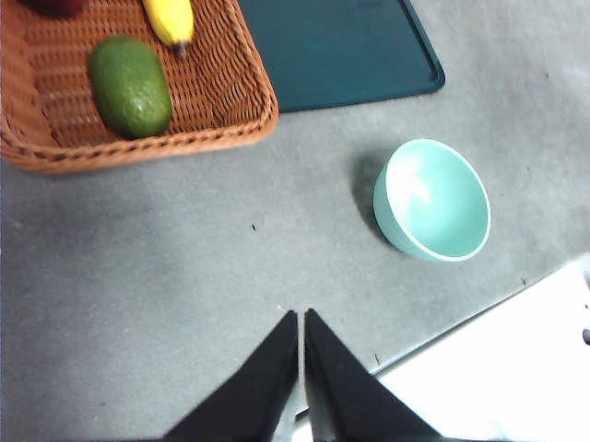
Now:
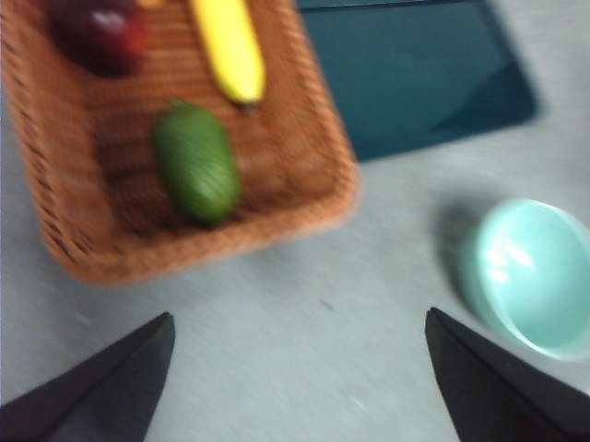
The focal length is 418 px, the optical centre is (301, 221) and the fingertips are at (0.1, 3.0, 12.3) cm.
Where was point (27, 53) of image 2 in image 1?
out of view
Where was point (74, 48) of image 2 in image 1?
out of view
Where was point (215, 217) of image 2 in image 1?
[147, 133]
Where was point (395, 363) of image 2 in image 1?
[313, 276]
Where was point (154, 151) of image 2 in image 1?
[91, 80]
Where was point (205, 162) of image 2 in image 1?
[139, 80]
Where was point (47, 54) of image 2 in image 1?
out of view
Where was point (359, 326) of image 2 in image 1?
[284, 245]
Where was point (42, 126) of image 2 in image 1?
out of view
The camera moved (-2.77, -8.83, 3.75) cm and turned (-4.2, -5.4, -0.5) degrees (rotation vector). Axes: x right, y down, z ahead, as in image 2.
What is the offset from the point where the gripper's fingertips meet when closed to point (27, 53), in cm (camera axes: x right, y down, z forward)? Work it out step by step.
Match in image 1: out of view, so can't triangulate
Depth by eye: about 25.1 cm
Right of the camera = (x - centre x) * depth / focal length = (27 - 301) * 25.1 / 418 = -16.5 cm
Down from the camera = (y - centre y) * depth / focal length = (53 - 221) * 25.1 / 418 = -10.1 cm
Offset = (right, down, depth) - fingertips = (-16.5, -10.1, 25.1) - (0.1, 3.0, 12.3) = (-16.6, -13.1, 12.8) cm
Would the fingertips close on that exact spot? no
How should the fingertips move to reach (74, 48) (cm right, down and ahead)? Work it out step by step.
Match in image 1: out of view, so can't triangulate
Depth by eye: about 27.7 cm
Right of the camera = (x - centre x) * depth / focal length = (74 - 301) * 27.7 / 418 = -15.0 cm
Down from the camera = (y - centre y) * depth / focal length = (48 - 221) * 27.7 / 418 = -11.5 cm
Offset = (right, down, depth) - fingertips = (-15.0, -11.5, 27.7) - (0.1, 3.0, 12.3) = (-15.1, -14.5, 15.4) cm
Would the fingertips close on that exact spot? no
